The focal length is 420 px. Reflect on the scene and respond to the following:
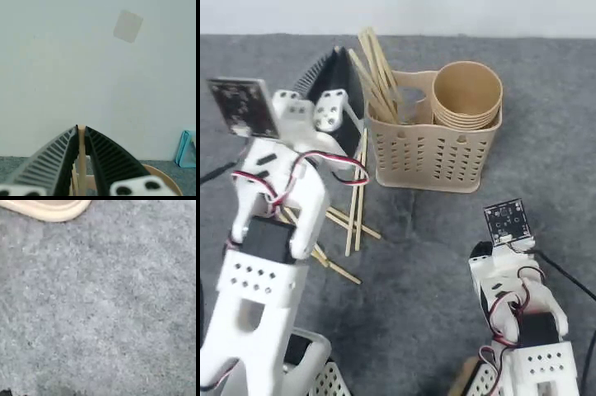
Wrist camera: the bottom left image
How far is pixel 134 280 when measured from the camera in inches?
7.24

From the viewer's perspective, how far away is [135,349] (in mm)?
172

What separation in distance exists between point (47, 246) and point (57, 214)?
15mm

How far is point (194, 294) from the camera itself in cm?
18.7

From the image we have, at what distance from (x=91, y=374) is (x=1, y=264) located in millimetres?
59

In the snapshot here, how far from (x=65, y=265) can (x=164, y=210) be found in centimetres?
5.4

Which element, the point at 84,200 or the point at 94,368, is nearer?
the point at 94,368

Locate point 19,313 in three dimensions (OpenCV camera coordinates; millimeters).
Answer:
(-31, 6, 167)

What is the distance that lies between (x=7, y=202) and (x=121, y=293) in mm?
62

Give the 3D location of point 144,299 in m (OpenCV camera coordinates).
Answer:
(0.019, 0.001, 0.181)

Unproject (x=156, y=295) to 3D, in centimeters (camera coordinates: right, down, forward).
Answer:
(2.5, -0.1, 18.3)

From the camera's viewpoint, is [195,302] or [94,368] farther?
[195,302]

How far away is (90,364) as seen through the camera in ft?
0.542

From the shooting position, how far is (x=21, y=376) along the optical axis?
0.157 meters

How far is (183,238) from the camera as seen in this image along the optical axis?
19.7cm

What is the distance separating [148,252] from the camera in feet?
0.625

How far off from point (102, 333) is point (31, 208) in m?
0.062

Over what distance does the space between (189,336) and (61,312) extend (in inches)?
2.11

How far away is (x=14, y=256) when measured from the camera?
0.176 metres

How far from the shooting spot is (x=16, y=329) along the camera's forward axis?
0.538 feet
